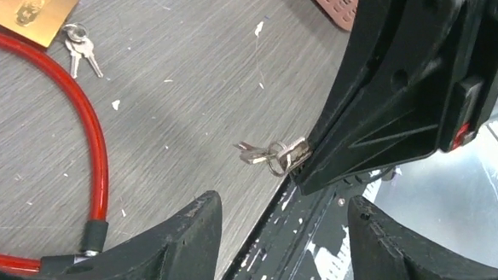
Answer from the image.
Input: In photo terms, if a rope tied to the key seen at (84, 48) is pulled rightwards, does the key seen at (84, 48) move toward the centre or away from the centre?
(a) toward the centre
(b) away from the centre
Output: a
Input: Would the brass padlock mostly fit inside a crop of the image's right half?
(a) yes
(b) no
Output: b
